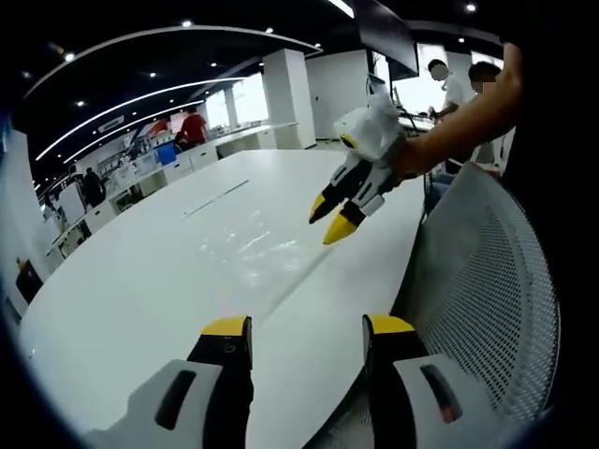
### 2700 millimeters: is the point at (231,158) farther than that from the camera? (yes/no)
No.

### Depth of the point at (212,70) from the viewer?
It's roughly 375.8 centimeters from the lens.

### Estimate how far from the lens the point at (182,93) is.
Its depth is about 440.4 centimeters.

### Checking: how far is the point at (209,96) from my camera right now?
Roughly 527.1 centimeters.

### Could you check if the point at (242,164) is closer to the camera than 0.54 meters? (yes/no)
No.

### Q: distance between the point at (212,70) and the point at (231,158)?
About 502.6 centimeters, straight-line.

